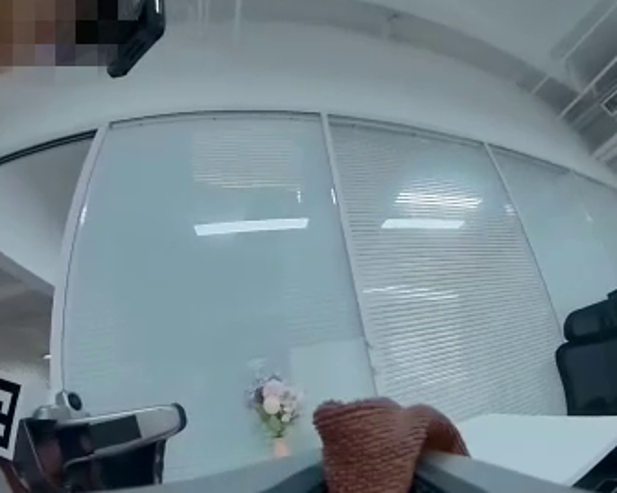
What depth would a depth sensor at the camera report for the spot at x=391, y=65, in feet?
6 ft
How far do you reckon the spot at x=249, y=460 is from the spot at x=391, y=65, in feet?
8 ft
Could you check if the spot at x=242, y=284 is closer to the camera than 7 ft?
yes
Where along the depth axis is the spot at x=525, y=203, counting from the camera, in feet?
5 ft
